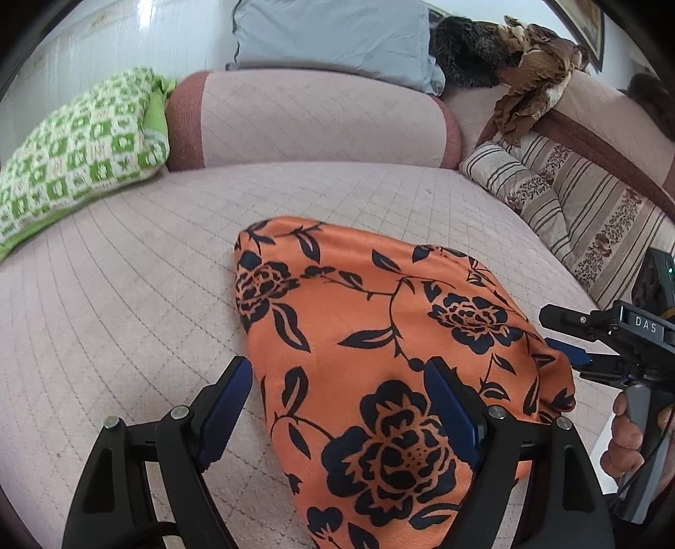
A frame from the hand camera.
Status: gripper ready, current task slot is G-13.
I want the depth gap: how far behind the pink quilted seat at pixel x=126, y=304 is the pink bolster at pixel x=312, y=118? Report lengths in centimetres.
Answer: 27.4cm.
distance from camera to the point at x=368, y=255? Report lengths in centimetres.
Answer: 22.2cm.
How far does the camera sit from the point at x=524, y=371? Report lengths in centimetres.
Answer: 14.6cm.
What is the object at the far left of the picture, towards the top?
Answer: It is a green and white patterned pillow.
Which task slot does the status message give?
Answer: G-13
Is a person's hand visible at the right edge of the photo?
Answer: Yes, it is.
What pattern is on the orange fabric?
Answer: Dark flowers and leaves
